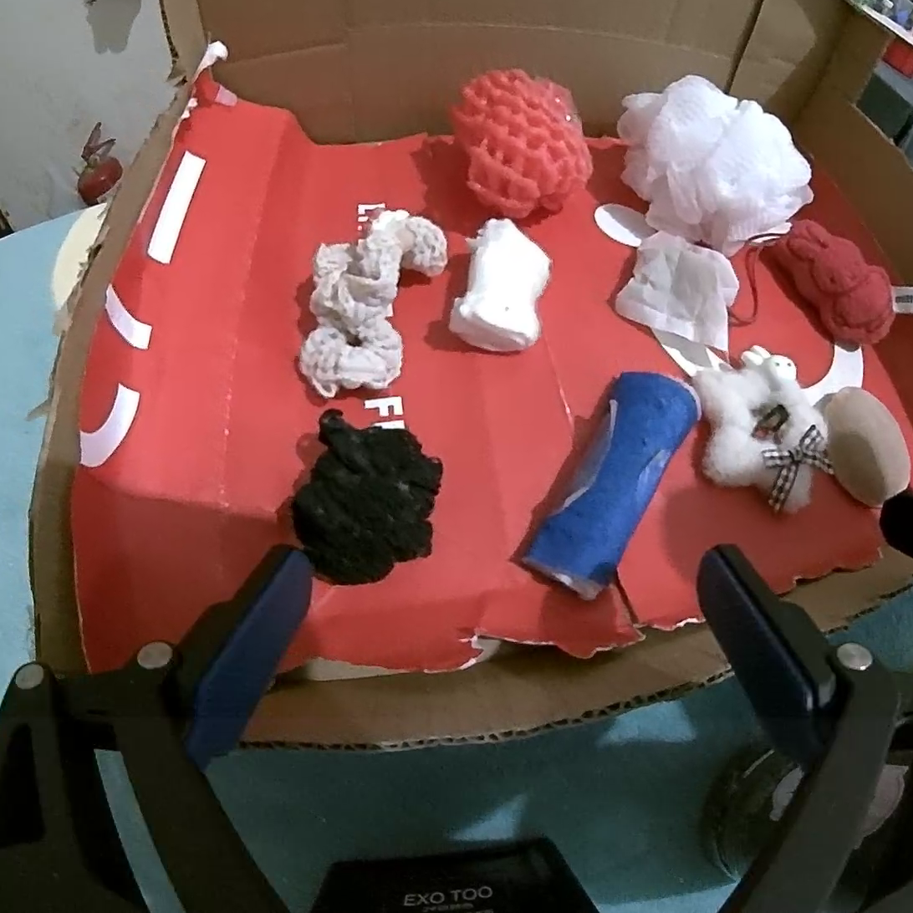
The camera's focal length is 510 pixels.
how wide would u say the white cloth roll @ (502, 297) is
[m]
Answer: 0.028 m
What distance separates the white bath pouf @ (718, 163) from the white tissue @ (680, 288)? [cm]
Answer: 6.3 cm
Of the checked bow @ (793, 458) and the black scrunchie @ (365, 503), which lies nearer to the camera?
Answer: the black scrunchie
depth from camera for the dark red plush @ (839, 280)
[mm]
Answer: 199 mm
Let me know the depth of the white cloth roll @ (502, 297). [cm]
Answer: 16.9 cm
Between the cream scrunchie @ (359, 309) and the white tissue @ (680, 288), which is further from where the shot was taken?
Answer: the white tissue
